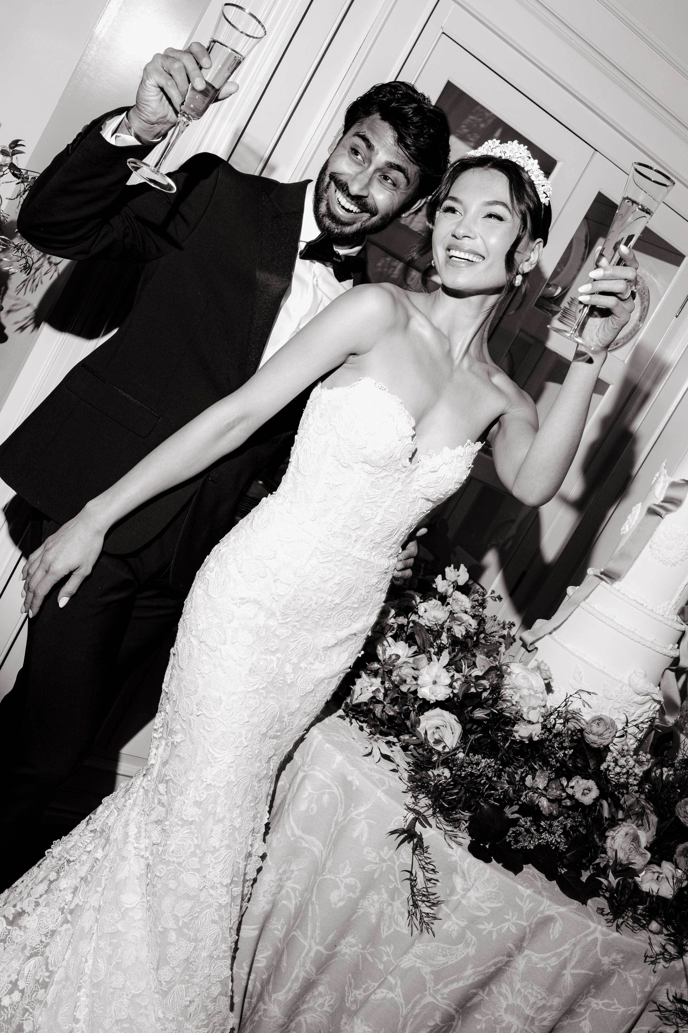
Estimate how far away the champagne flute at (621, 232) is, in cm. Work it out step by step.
Opposite edges: (656, 167), (570, 338)
Actual size ≈ 25.8 cm
Size in the image = √((656 - 570)² + (338 - 167)²) = 191 px
Focal length ≈ 800 px
Depth = focal length × actual size / size in the image = 800 × 25.8 / 191 = 108.1 cm
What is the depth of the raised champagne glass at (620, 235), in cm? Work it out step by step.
Opposite edges: (657, 168), (571, 339)
Actual size ≈ 25.7 cm
Size in the image = √((657 - 571)² + (339 - 168)²) = 191 px
Depth = focal length × actual size / size in the image = 800 × 25.7 / 191 = 107.6 cm
